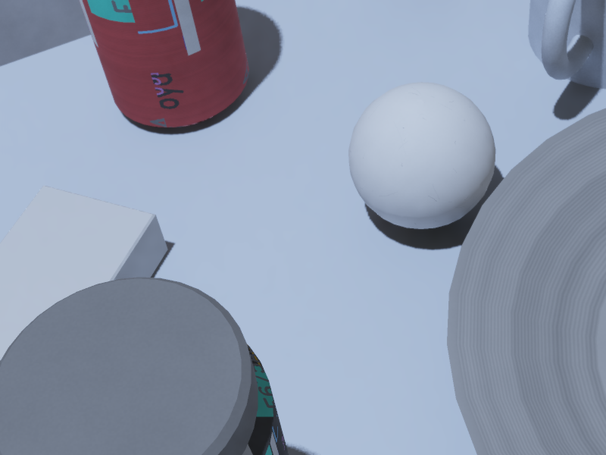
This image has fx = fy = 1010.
The ball located at (422, 155) sits 37 cm from the camera.
From where the picture was taken, the point at (560, 370) is about 35 cm away.
The picture puts the point at (468, 145) at a depth of 37 cm.
Seen from the camera, the point at (503, 108) lies at a depth of 44 cm.
